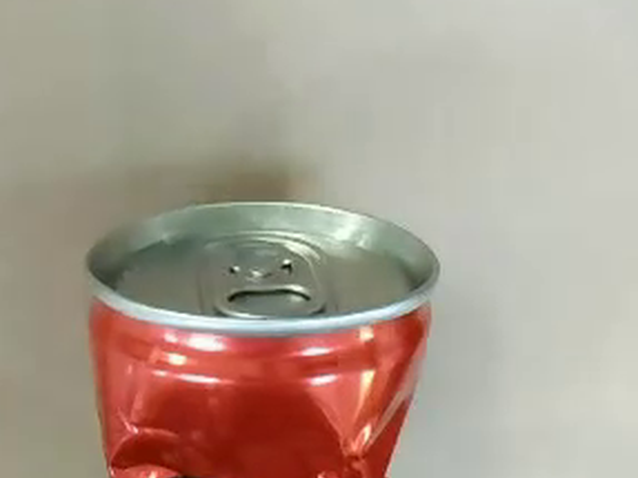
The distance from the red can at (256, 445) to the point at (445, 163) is 7.7 centimeters.
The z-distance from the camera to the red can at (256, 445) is 10.7 centimeters.
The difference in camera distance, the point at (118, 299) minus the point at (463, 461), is -8.6 centimeters.
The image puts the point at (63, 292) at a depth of 15.3 centimeters.
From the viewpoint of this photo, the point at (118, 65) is 14.0 centimeters away.
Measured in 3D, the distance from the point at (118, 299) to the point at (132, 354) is 0.8 centimeters.
